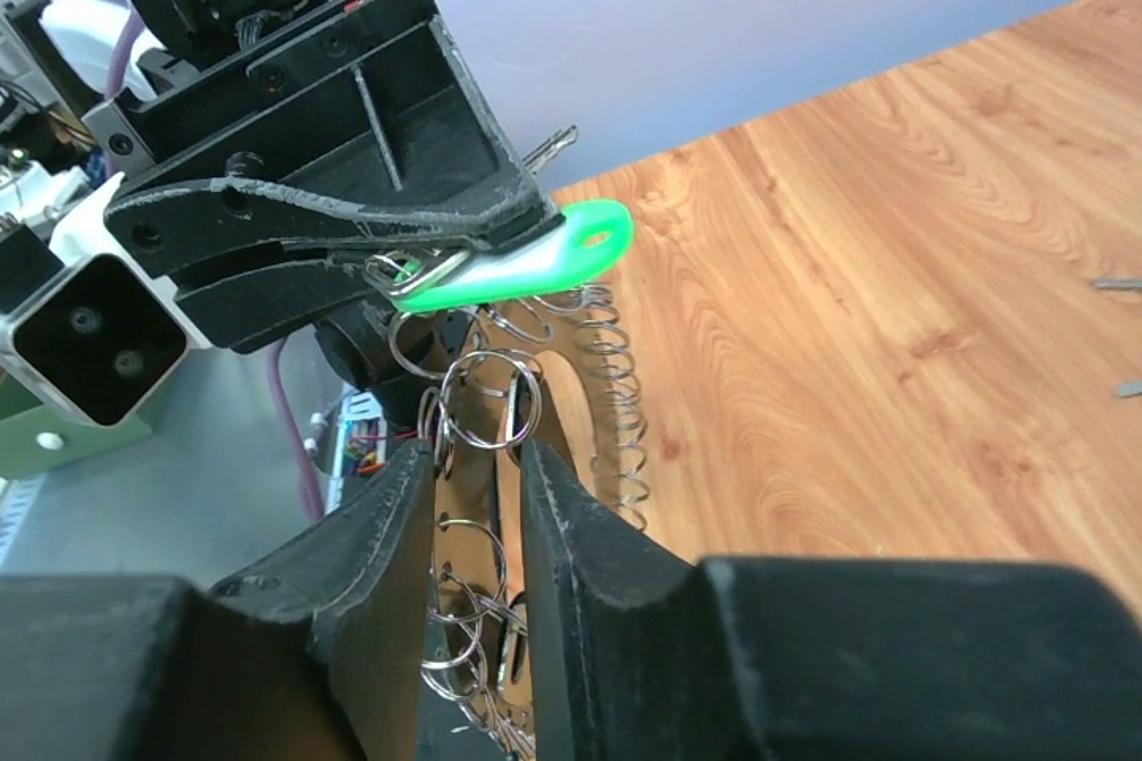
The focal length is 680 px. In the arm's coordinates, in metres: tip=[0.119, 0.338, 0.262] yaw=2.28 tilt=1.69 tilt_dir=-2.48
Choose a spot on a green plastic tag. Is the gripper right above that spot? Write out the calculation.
Green plastic tag: at (581, 249)
Where the gripper would land: below the picture
Error right in the picture: about 0.040 m
Error up in the picture: about 0.000 m
Picture right, in the arm's axes = (cos(yaw), sin(yaw)) = (cos(2.28), sin(2.28)) = (-0.651, 0.759)
Picture up, in the arm's axes = (-sin(yaw), cos(yaw)) = (-0.759, -0.651)
Move = error right * picture right + error up * picture up = 0.040 * (-0.651, 0.759) + 0.000 * (-0.759, -0.651) = (-0.026, 0.030) m
New position = tip + move = (0.119, 0.338) + (-0.026, 0.030) = (0.093, 0.368) m
Distance to move = sqrt((-0.026)^2 + 0.030^2) = 0.040 m
Lined up (within 0.02 m)? 0.040 >= 0.02, so no
